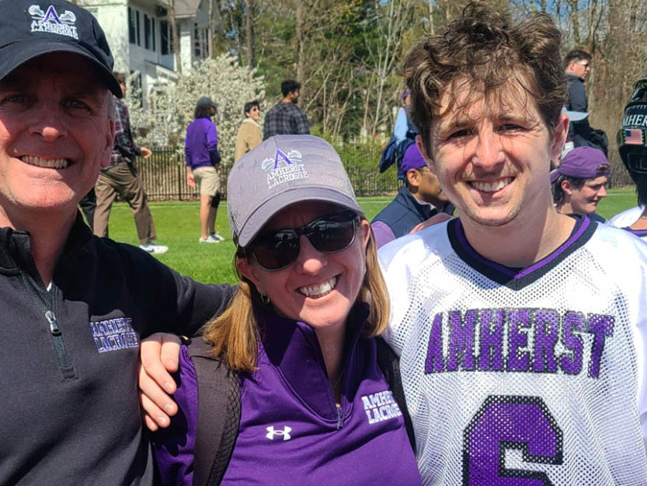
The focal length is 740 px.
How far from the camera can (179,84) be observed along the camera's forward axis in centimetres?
3439

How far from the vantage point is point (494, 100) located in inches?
86.9

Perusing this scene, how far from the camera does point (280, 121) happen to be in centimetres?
1291

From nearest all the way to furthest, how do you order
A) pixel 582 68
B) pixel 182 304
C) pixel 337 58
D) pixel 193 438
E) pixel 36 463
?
1. pixel 36 463
2. pixel 193 438
3. pixel 182 304
4. pixel 582 68
5. pixel 337 58

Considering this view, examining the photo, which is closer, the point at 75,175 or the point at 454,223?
the point at 75,175

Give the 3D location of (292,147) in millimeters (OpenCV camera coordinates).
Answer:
(-102, -312, 2412)

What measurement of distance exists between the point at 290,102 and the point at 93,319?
11455 millimetres

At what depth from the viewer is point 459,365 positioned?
2.25 m

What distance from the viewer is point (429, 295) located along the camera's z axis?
238 centimetres

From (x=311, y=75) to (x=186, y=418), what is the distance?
125 feet

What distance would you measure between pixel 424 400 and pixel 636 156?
5.32 ft

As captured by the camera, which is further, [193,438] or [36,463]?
[193,438]

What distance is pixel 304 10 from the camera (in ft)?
123

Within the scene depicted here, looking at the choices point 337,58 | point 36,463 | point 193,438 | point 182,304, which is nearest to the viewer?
point 36,463

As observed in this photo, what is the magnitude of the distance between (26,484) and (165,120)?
3554 cm

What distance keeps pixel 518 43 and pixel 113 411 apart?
1596mm

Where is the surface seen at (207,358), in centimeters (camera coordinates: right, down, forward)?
(-36, 36, 230)

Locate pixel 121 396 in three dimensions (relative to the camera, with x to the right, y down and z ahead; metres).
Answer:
(-0.57, 0.43, 2.07)

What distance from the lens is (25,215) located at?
2.08 meters

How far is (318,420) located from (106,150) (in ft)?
3.47

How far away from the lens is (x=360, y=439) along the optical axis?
2.29 m

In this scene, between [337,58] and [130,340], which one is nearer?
[130,340]

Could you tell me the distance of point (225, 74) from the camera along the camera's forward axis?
1315 inches
